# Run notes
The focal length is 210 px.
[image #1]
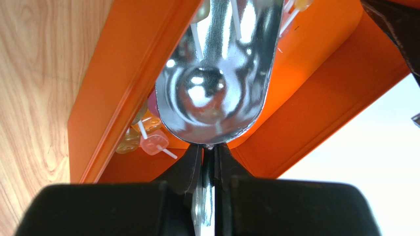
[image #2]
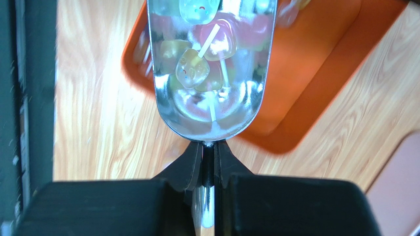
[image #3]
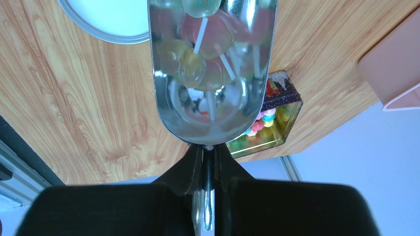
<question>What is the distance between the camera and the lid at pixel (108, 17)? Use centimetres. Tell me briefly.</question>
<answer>Somewhere near 17.5 cm.</answer>
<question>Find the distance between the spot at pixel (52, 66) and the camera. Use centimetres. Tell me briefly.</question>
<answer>Maybe 20.5 cm.</answer>
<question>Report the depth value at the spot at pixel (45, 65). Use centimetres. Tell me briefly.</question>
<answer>20.2 cm from the camera.</answer>
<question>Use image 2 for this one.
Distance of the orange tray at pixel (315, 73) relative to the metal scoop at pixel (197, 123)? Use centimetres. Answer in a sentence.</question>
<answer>I get 19.7 cm.</answer>
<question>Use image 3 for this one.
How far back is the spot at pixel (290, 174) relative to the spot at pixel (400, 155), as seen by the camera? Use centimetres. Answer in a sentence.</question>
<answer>The spot at pixel (290, 174) is 27.9 cm farther back.</answer>
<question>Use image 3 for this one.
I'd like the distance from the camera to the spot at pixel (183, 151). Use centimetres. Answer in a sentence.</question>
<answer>It's about 47.7 cm away.</answer>
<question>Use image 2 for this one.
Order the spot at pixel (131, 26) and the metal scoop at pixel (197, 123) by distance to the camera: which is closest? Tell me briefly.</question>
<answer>the metal scoop at pixel (197, 123)</answer>
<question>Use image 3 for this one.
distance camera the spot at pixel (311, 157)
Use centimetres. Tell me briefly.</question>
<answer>About 69.6 cm.</answer>
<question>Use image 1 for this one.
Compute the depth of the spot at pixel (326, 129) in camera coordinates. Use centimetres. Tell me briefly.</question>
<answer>Somewhere near 18.8 cm.</answer>
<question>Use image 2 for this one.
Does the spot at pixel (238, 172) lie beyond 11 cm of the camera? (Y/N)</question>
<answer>N</answer>
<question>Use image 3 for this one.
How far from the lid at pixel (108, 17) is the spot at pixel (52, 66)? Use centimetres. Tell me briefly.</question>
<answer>Around 8.3 cm, point to point.</answer>
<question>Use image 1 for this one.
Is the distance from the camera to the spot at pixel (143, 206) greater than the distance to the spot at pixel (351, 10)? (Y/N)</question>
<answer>N</answer>
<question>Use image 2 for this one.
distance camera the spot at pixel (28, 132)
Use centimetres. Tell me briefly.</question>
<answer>Approximately 24.9 cm.</answer>
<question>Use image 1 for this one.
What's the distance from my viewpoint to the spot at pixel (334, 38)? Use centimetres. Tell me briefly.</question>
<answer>Roughly 17.6 cm.</answer>
